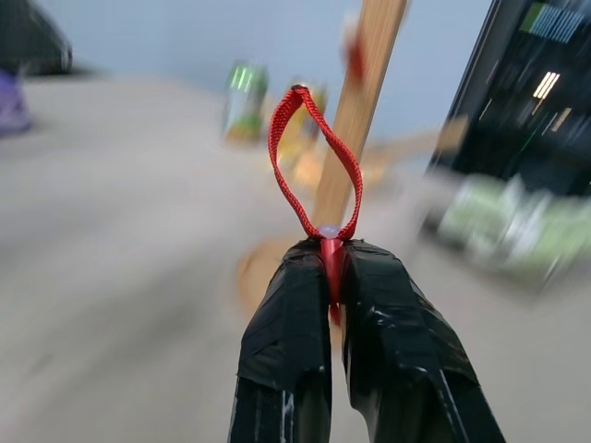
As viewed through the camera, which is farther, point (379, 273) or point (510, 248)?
point (510, 248)

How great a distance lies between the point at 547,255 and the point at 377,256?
32.7 cm

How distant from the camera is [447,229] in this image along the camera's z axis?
400 millimetres

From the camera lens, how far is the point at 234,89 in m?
0.527

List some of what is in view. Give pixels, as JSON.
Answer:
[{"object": "red keychain", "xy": [313, 157]}]

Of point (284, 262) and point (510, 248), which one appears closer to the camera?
point (284, 262)

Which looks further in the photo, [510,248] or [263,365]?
[510,248]

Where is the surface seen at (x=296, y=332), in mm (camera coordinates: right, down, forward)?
(1, 18, 60)

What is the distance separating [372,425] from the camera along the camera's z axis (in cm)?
6.5

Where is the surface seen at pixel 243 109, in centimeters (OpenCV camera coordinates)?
(-6.9, -16.8, 54.0)

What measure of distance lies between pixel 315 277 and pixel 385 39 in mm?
171

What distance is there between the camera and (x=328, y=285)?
85mm

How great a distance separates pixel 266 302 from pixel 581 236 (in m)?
0.389

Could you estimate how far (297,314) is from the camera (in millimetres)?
64

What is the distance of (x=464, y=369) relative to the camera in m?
0.057

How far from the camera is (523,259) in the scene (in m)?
0.340

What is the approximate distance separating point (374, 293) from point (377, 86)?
168 mm

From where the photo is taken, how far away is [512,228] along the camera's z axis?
0.350m
